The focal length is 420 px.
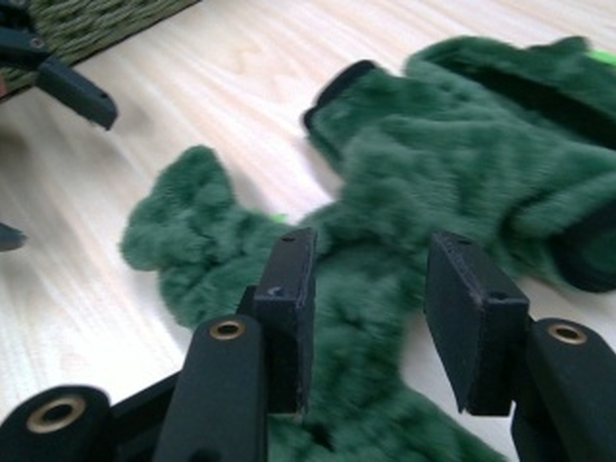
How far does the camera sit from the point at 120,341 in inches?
7.55

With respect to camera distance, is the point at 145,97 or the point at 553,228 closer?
the point at 553,228

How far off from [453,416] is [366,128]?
0.399 feet

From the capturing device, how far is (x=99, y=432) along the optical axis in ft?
0.179

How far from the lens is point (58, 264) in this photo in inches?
8.62

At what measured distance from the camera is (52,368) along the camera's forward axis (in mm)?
190

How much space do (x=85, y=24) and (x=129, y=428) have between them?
31.0 cm

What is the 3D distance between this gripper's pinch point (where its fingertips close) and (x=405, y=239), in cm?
4.2

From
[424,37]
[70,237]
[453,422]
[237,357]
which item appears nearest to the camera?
[237,357]

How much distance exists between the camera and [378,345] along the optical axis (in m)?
0.143

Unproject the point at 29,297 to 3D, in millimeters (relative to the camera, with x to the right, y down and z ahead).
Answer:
(-136, 33, 212)

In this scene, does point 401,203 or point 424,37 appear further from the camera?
point 424,37

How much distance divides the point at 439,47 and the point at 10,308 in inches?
10.16

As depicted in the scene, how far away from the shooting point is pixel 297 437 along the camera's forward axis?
14.1 centimetres

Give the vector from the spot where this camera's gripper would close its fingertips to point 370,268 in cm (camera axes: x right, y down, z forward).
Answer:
(0.9, 0.8, 4.6)

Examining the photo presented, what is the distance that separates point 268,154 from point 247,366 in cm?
18.6

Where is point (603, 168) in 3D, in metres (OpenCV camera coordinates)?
(0.102, -0.022, 0.138)

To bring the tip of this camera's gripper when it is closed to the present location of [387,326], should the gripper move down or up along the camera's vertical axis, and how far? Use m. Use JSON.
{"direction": "down", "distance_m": 0.027}

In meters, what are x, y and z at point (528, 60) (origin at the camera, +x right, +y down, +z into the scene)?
(0.104, -0.080, 0.190)

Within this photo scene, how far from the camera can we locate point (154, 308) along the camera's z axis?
0.648ft

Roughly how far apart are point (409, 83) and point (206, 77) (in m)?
0.143

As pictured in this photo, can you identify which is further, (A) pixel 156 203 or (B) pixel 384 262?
(A) pixel 156 203

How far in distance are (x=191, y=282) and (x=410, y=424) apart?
9.8 centimetres

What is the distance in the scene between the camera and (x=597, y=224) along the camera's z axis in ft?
0.451

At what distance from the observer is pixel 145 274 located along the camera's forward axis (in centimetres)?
20.8

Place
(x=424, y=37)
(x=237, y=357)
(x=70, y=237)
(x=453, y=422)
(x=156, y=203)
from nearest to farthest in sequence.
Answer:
(x=237, y=357) < (x=453, y=422) < (x=156, y=203) < (x=70, y=237) < (x=424, y=37)

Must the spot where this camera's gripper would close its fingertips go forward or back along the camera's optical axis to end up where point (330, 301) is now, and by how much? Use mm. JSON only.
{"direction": "forward", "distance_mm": 41}
